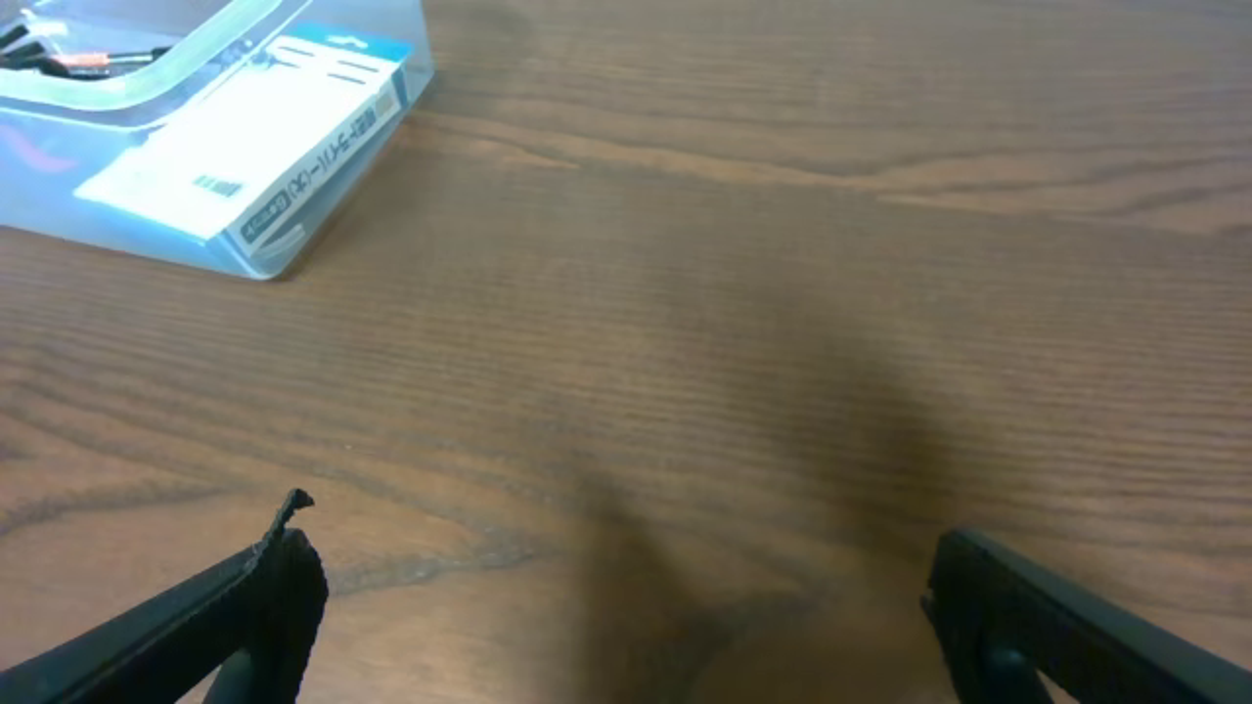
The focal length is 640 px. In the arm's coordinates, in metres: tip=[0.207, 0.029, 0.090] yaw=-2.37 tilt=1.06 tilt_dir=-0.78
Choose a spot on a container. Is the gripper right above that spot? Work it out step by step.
Container: at (402, 47)
Where the gripper would land: (633, 688)
Error right in the picture ≈ -0.116 m
Error up in the picture ≈ 0.284 m
Picture right, in the arm's axes = (cos(yaw), sin(yaw)) = (cos(-2.37), sin(-2.37)) = (-0.717, -0.697)
Picture up, in the arm's axes = (-sin(yaw), cos(yaw)) = (0.697, -0.717)
Move = error right × picture right + error up × picture up = -0.116 × (-0.717, -0.697) + 0.284 × (0.697, -0.717) = (0.281, -0.123) m
Goal = tip + move = (0.207, 0.029) + (0.281, -0.123) = (0.488, -0.094) m
Length of the move = √(0.281² + (-0.123)²) = 0.307 m
Lined up (within 0.02 m)? 0.307 ≥ 0.02, so no
